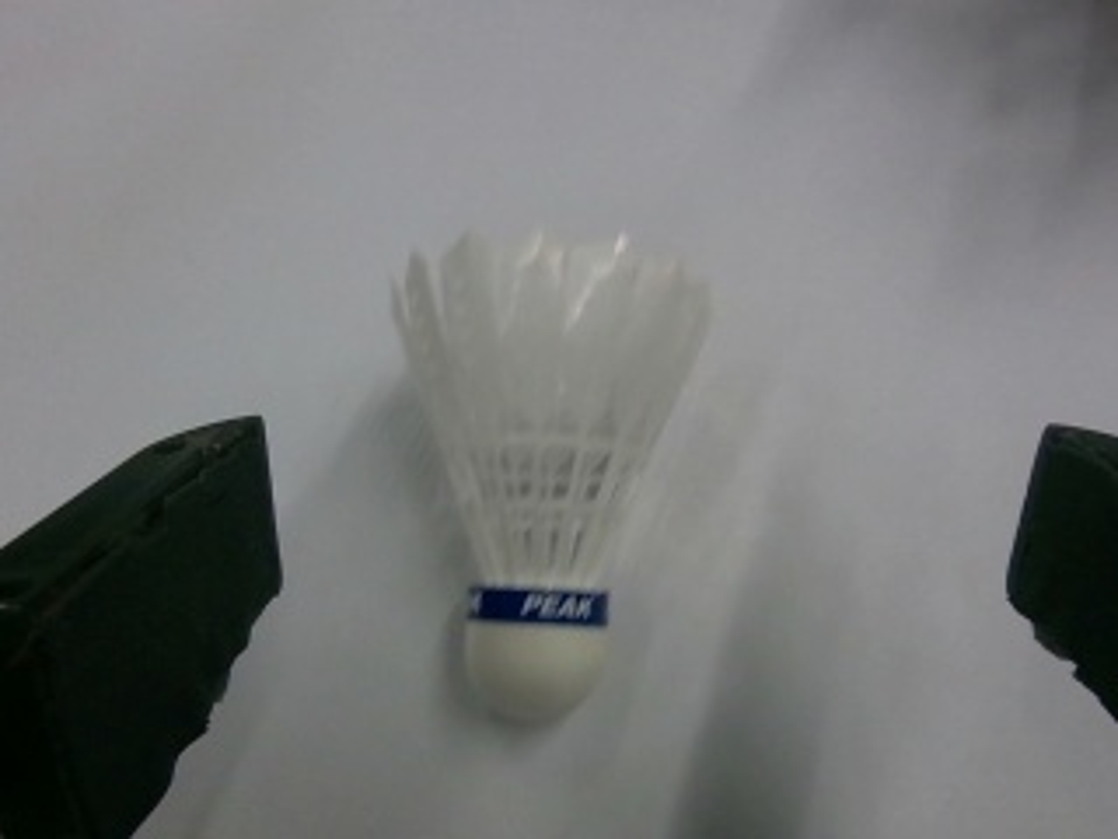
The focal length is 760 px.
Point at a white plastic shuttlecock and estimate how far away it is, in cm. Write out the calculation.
Pixel: (553, 330)
Opposite edges: (542, 719), (553, 243)
Size in the image = √((553 - 542)² + (719 - 243)²) = 476 px
Actual size ≈ 8.1 cm
Depth = focal length · actual size / size in the image = 760 · 8.1 / 476 = 12.9 cm
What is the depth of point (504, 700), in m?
0.128
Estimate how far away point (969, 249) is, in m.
0.190
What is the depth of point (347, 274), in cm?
19.7
